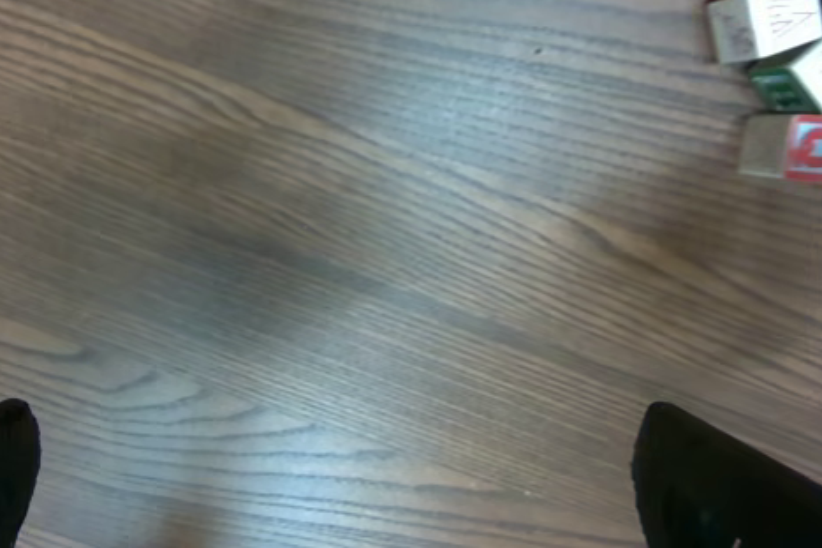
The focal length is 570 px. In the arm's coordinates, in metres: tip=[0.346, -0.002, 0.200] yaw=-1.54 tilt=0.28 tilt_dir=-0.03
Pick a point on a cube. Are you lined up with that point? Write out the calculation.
Cube: at (796, 148)
Where the gripper would land: (319, 227)
Error right in the picture ≈ 0.224 m
Error up in the picture ≈ 0.044 m
Picture right, in the arm's axes = (cos(yaw), sin(yaw)) = (cos(-1.54), sin(-1.54)) = (0.031, -1.000)
Picture up, in the arm's axes = (-sin(yaw), cos(yaw)) = (1.000, 0.031)
Move = error right * picture right + error up * picture up = 0.224 * (0.031, -1.000) + 0.044 * (1.000, 0.031) = (0.051, -0.223) m
Goal = tip + move = (0.346, -0.002) + (0.051, -0.223) = (0.397, -0.225) m
Distance to move = sqrt(0.051^2 + (-0.223)^2) = 0.229 m
Lined up (within 0.02 m)? 0.229 >= 0.02, so no
